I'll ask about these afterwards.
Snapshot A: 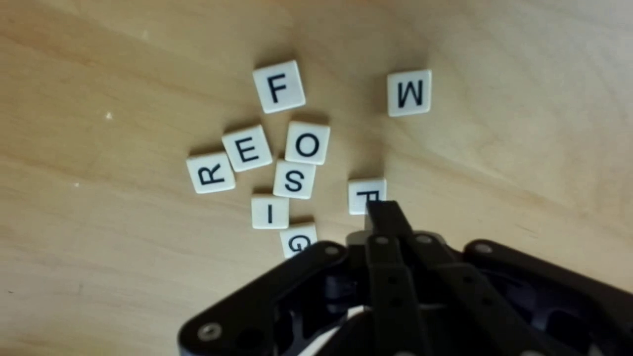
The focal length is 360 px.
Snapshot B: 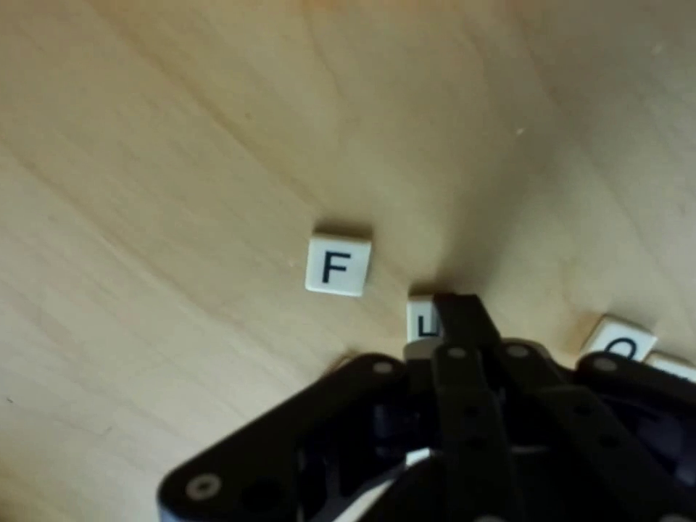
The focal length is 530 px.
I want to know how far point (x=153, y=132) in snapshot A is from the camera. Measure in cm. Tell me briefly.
Close to 16.3 centimetres.
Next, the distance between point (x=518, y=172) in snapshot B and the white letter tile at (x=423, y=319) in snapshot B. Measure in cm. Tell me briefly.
approx 5.5 centimetres
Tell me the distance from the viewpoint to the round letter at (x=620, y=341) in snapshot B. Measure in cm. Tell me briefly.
17.4 centimetres from the camera.
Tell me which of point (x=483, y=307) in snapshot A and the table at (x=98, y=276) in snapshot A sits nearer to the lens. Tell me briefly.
Going with point (x=483, y=307) in snapshot A.
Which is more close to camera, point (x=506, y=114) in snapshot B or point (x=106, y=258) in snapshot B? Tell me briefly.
Point (x=506, y=114) in snapshot B sits closer.
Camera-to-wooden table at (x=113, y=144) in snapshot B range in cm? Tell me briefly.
Roughly 15.6 centimetres from the viewpoint.
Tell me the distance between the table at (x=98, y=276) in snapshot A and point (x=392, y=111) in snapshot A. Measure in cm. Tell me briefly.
The distance is about 17.7 centimetres.
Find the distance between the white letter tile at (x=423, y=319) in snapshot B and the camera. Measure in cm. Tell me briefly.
I'd estimate 17.3 centimetres.
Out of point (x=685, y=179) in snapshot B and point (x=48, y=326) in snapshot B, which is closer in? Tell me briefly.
It's point (x=685, y=179) in snapshot B.
